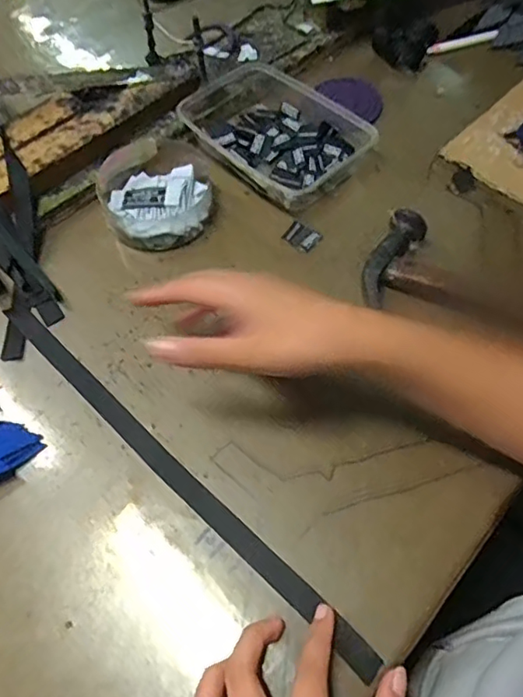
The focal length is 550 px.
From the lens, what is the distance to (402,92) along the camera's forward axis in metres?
0.618

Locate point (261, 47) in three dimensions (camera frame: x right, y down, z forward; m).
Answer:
(0.000, -0.341, 0.625)

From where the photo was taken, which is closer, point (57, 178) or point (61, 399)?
point (61, 399)

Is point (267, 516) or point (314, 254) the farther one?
point (314, 254)

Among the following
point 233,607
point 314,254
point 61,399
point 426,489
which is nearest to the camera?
point 233,607

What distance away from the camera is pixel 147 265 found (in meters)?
0.477

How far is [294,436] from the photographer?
391mm

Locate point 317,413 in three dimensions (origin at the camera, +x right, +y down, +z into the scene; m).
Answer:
(0.041, 0.047, 0.401)

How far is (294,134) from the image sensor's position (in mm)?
549

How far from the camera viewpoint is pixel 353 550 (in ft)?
1.153

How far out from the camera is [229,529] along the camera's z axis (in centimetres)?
35.9

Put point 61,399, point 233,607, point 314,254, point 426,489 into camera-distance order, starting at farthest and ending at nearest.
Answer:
point 314,254, point 61,399, point 426,489, point 233,607

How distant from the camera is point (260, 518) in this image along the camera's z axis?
0.361 m

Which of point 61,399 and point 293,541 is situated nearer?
point 293,541

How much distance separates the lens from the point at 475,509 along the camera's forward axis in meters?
0.364

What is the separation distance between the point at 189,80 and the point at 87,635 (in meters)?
0.486

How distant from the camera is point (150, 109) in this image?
1.740 ft

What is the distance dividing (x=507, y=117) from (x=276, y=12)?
300 mm

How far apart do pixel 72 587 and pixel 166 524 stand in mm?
68

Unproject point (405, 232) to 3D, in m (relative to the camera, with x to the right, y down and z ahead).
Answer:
(0.119, -0.097, 0.460)

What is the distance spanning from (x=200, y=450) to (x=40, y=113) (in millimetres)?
360

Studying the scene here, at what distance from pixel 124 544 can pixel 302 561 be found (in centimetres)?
11.6

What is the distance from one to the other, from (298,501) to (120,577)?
0.404ft
